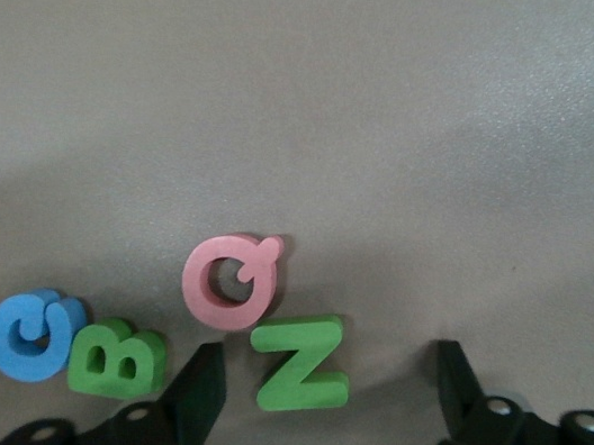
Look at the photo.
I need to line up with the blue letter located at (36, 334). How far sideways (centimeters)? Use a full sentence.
I need to move sideways to line up with the blue letter located at (36, 334), and the move is 10.4 cm to the left.
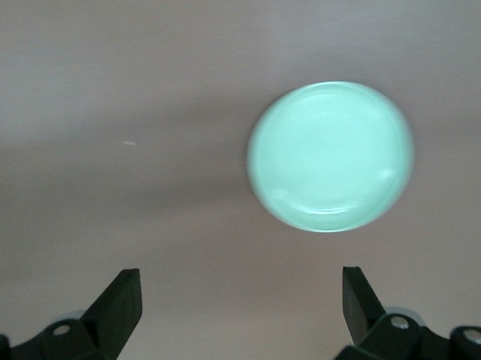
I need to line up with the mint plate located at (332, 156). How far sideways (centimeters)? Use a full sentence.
I need to move sideways to line up with the mint plate located at (332, 156), and the move is 10.4 cm to the right.
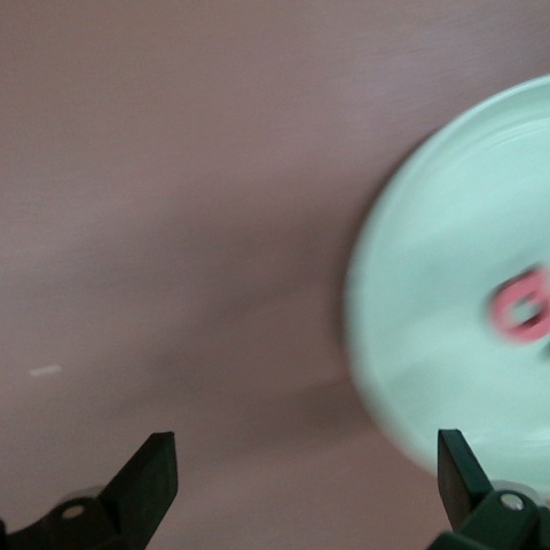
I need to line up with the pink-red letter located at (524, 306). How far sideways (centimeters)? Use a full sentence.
I need to move sideways to line up with the pink-red letter located at (524, 306), and the move is 10.2 cm to the right.
